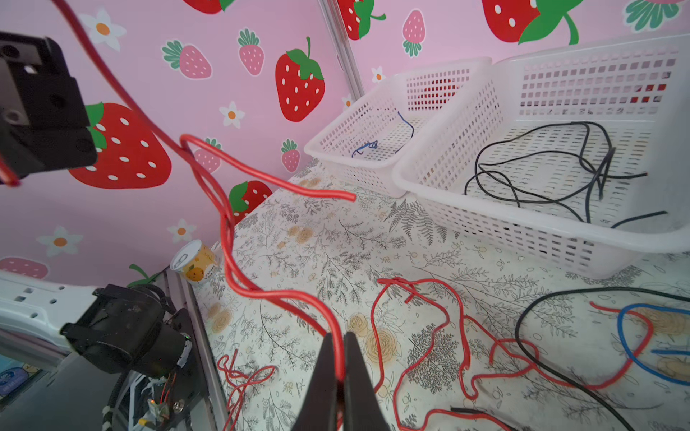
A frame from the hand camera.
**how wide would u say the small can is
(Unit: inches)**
3.4 in

